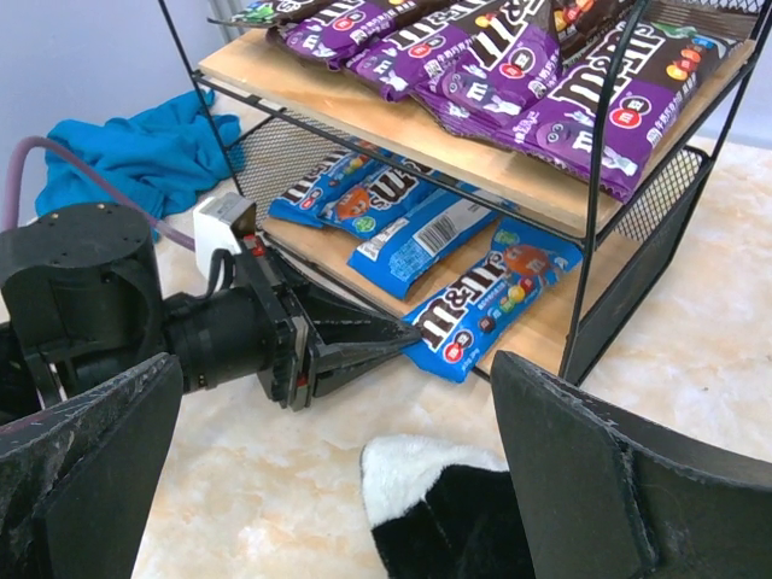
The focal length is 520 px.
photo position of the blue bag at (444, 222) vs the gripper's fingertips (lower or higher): higher
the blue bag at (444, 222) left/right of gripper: right
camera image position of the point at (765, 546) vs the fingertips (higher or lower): lower
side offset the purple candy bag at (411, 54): 3.7 cm to the right
